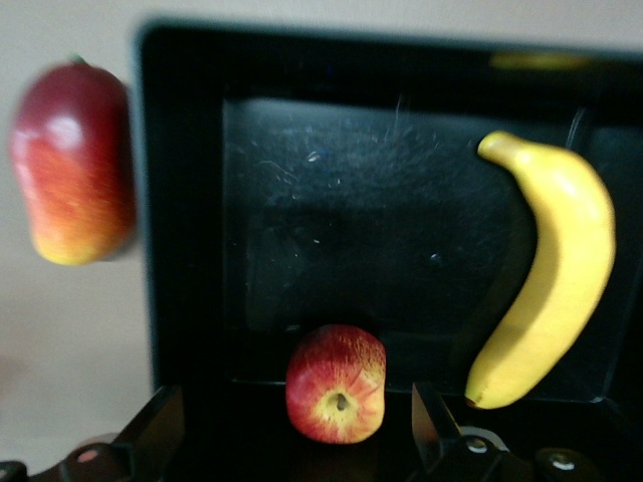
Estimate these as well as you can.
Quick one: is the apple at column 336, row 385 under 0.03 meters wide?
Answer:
No.
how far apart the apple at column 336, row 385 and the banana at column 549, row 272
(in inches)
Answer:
6 inches.
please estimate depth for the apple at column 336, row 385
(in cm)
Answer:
23 centimeters.
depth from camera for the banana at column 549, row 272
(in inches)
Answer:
10 inches.
